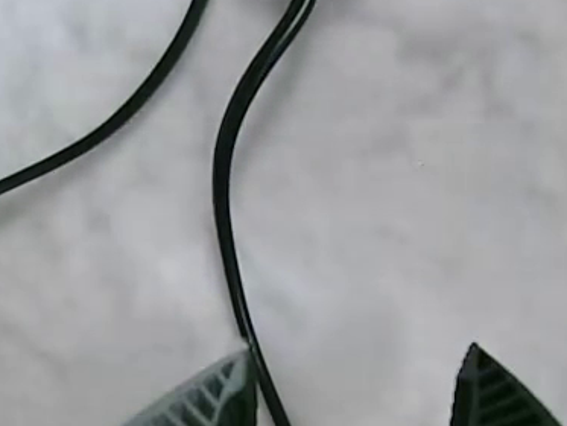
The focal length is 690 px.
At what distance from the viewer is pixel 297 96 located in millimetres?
137

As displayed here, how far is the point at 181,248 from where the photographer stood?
14.2cm

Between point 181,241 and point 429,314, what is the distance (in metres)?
0.052

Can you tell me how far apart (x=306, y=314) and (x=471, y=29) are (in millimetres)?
63

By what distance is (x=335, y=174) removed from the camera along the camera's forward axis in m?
0.136

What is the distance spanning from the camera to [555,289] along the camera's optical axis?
129 millimetres

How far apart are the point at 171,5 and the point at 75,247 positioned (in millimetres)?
54

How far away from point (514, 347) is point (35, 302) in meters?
0.099

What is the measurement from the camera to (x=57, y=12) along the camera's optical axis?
0.483ft

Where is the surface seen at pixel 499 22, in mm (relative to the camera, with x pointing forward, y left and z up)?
(130, -40, 35)

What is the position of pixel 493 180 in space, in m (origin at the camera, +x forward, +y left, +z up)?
(0.131, -0.040, 0.006)

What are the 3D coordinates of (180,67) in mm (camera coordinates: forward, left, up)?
(142, 21, 30)

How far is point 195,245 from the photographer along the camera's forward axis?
0.142m

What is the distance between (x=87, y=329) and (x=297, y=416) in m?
0.048

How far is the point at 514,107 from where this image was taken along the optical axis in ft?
0.427

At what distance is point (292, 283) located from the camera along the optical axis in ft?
0.453

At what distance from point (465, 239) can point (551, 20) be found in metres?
0.043

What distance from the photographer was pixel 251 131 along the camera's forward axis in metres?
0.139
